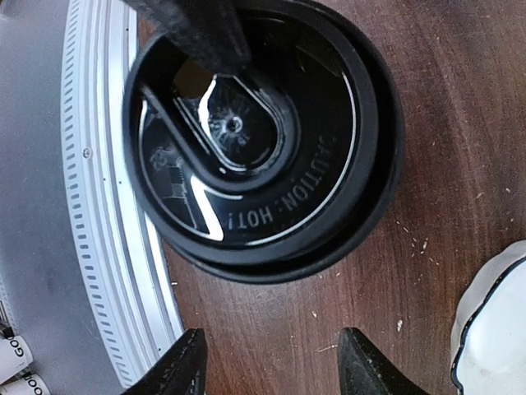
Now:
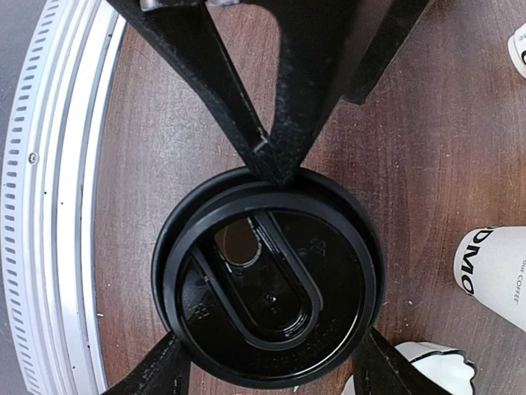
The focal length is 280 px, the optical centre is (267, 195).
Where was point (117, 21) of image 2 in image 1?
[129, 15]
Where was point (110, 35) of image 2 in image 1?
[127, 29]
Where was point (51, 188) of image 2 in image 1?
[108, 174]
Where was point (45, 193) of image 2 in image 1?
[104, 180]
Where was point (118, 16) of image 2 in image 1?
[129, 11]
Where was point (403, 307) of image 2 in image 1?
[501, 197]
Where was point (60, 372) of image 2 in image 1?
[148, 358]
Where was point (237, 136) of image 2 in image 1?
moved
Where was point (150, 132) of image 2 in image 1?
hidden
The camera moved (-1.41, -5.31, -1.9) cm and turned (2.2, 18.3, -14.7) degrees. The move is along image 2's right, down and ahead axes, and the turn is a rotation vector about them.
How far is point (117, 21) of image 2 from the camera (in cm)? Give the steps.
In image 1: (129, 15)
Lens distortion: too large to triangulate
Depth by eye ~ 20.0 cm
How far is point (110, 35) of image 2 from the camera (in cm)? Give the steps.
In image 1: (127, 29)
Lens distortion: too large to triangulate
Depth by eye ~ 20.0 cm
